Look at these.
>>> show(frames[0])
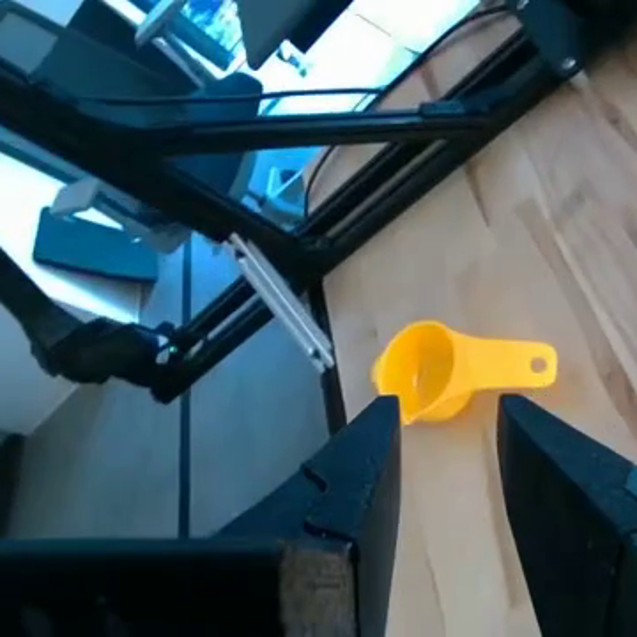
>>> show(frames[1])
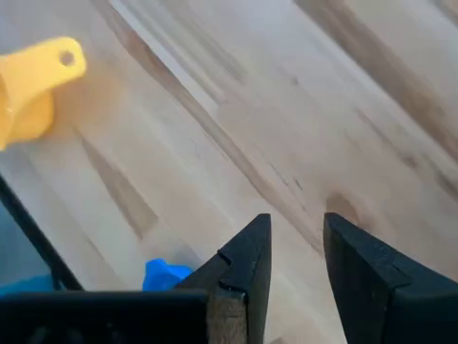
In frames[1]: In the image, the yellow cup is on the left.
